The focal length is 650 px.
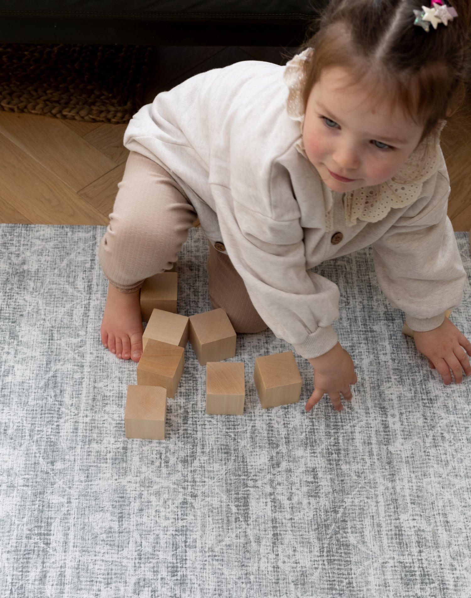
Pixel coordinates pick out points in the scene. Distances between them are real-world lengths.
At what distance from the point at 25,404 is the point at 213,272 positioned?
14.8 inches

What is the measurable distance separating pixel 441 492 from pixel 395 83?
63 centimetres

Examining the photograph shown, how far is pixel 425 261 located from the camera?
959 mm

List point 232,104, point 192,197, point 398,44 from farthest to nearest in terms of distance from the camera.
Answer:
1. point 192,197
2. point 232,104
3. point 398,44

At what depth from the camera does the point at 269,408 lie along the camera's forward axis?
1.04m

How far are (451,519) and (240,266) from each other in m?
0.48

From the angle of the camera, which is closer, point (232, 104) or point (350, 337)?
point (232, 104)

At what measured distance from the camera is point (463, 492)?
0.97 metres

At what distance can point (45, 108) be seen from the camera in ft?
4.63

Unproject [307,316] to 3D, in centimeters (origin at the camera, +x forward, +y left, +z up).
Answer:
(88, -10, -2)

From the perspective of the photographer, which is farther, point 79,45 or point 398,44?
point 79,45

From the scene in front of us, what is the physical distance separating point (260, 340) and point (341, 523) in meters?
0.33

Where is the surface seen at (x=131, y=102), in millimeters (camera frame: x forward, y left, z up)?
(1419, 227, 430)

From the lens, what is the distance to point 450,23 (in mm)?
604

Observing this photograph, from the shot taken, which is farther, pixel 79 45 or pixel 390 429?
pixel 79 45

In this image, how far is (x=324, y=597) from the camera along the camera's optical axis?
88 centimetres

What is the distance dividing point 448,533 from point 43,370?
666mm

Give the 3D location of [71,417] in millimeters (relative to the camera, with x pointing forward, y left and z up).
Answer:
(1003, 254, -184)

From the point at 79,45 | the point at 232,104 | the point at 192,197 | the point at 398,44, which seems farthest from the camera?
the point at 79,45

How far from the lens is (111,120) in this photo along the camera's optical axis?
4.63 ft

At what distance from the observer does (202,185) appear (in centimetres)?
96

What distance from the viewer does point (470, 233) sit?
48.9 inches

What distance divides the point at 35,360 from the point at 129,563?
1.17 ft
